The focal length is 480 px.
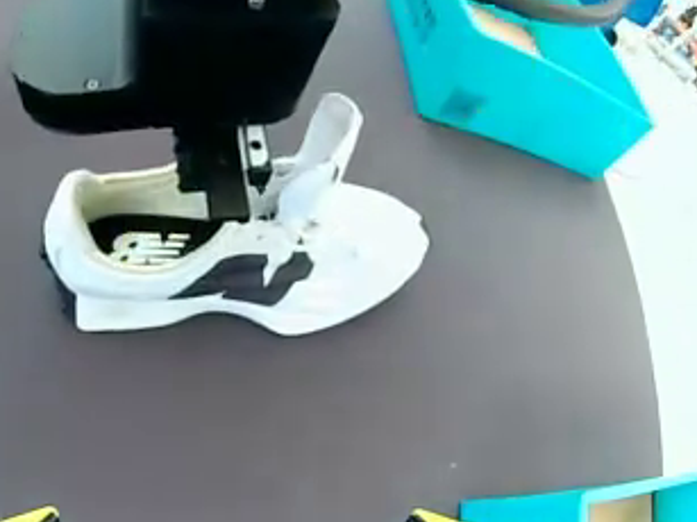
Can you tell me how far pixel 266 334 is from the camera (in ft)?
1.183

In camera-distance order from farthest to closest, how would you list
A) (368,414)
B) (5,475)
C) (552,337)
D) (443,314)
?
(552,337)
(443,314)
(368,414)
(5,475)

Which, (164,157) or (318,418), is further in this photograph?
(164,157)

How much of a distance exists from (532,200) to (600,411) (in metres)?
0.252

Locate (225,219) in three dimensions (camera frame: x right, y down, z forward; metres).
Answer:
(-0.049, -0.018, 0.190)

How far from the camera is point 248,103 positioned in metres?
0.174

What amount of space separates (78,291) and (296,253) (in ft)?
0.488

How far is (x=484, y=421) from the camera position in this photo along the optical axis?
0.397 meters

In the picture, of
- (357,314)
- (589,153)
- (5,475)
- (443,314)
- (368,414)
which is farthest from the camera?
(589,153)

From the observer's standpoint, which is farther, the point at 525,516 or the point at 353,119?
the point at 525,516

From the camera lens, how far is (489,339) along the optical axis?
1.432 feet

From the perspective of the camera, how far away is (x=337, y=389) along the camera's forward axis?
36.1 cm

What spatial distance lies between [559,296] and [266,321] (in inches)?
13.24

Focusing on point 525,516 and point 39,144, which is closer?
point 525,516

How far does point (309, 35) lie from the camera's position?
0.148 m

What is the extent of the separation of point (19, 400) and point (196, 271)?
166mm

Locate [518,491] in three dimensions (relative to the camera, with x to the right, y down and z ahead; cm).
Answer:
(16.5, 19.6, 38.0)

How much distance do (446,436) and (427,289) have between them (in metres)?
0.132

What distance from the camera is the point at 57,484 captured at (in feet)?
0.838

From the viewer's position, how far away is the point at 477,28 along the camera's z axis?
0.434 m

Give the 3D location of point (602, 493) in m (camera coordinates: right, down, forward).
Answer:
(0.171, 0.133, 0.248)

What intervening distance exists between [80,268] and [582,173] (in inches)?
25.06

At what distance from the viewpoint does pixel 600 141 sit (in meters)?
0.563
